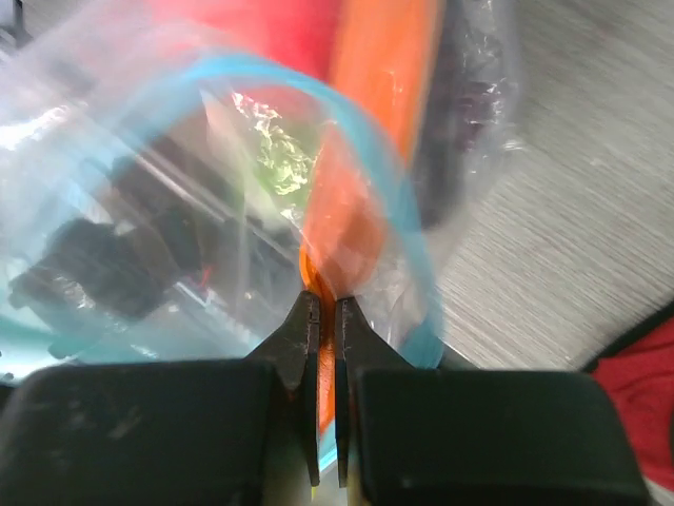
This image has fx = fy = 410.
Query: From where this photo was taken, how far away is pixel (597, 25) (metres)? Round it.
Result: 0.21 m
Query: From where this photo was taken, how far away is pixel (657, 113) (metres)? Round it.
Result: 0.21 m
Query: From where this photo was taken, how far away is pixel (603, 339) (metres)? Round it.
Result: 0.28 m
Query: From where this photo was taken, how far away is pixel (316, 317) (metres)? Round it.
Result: 0.12 m
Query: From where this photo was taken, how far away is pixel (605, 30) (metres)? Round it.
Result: 0.21 m
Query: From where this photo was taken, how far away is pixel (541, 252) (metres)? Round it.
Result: 0.27 m
